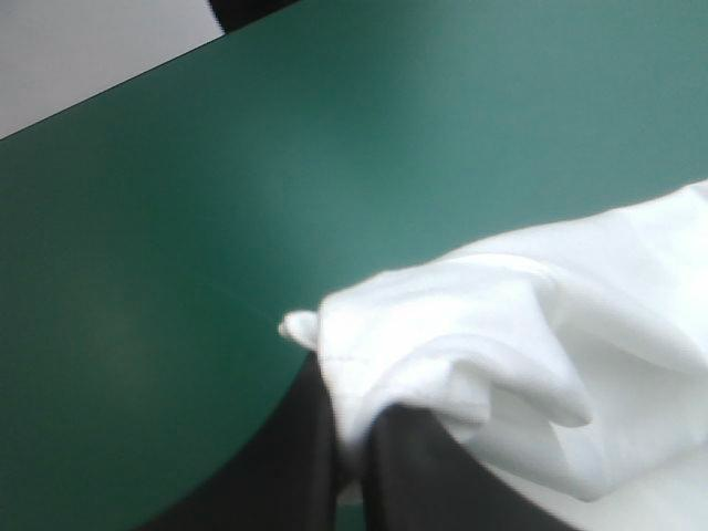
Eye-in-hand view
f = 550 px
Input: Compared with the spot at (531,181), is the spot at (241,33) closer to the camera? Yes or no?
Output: No.
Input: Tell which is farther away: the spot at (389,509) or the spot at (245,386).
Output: spot at (245,386)
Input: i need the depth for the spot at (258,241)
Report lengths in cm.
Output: 43.8
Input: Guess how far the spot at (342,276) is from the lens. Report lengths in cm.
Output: 41.5
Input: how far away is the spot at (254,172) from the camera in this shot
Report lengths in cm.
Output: 46.6
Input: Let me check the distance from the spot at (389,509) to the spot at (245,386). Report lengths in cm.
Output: 34.8
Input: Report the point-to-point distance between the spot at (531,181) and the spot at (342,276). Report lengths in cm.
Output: 16.2
